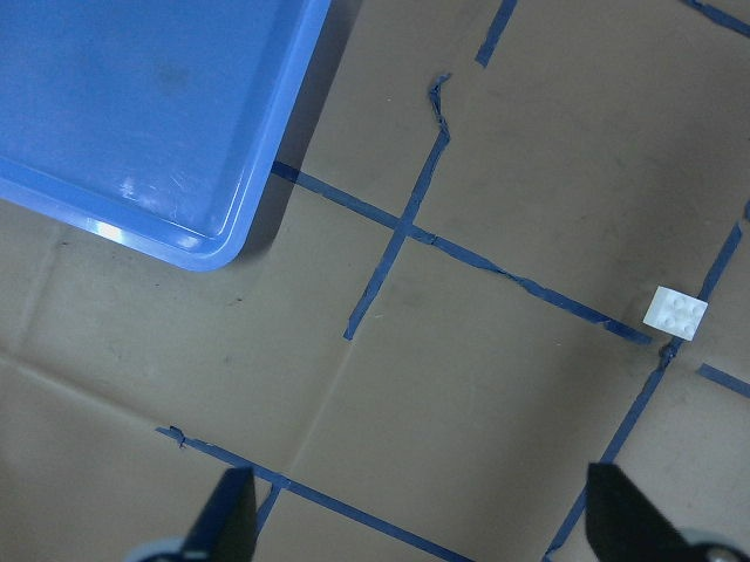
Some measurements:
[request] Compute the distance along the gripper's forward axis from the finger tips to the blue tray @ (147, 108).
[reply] Approximately 10.7in.
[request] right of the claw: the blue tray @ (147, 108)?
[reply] Nope.
